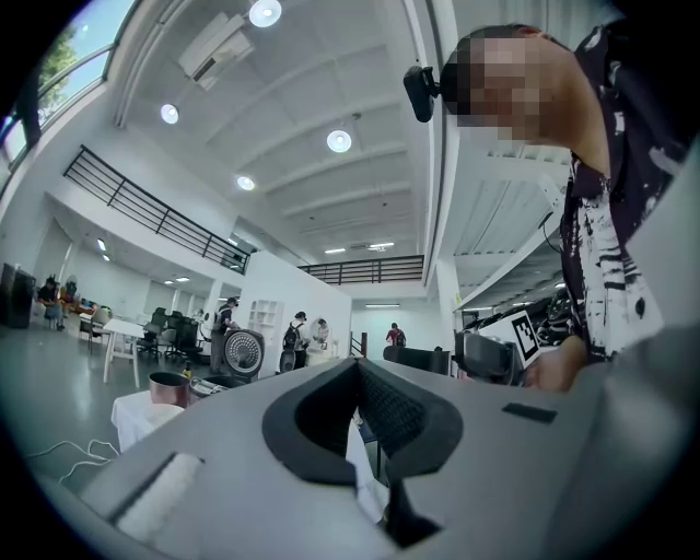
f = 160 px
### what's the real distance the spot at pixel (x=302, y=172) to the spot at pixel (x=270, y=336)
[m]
Roughly 5.22m.

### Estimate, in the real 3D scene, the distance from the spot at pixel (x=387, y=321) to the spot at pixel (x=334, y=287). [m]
Estimated: 2.15m.

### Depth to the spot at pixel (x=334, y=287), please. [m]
5.63m from the camera.

